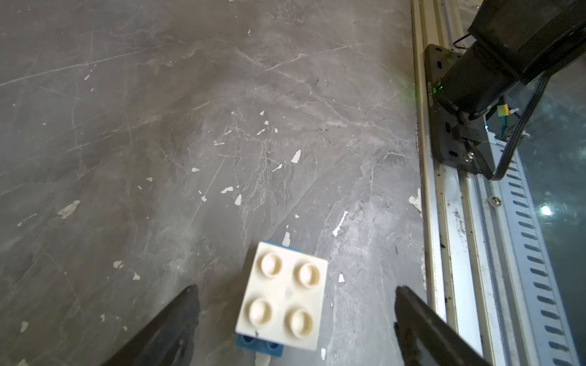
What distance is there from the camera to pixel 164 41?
10.22 inches

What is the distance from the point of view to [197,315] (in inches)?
3.92

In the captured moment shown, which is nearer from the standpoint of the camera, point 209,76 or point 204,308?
point 204,308

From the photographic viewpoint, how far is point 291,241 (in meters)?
0.196

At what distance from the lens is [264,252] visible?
3.85 inches

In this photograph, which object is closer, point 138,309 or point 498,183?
point 138,309

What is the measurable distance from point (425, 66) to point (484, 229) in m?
0.226

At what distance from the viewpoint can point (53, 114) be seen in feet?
0.665

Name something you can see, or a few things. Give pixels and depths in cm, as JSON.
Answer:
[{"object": "white brick", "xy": [284, 308], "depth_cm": 9.1}]

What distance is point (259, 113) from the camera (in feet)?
0.796

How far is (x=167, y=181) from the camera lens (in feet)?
0.647

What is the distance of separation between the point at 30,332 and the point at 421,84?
1.427ft

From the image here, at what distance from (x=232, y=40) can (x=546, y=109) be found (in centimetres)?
46.4

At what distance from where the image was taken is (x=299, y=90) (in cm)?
26.6

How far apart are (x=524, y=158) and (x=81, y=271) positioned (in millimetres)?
462

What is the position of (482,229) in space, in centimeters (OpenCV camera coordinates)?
(19.2, 4.4, 23.3)

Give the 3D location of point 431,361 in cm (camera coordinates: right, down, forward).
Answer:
(4.7, 5.7, 8.1)

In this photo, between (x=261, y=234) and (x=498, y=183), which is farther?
(x=498, y=183)
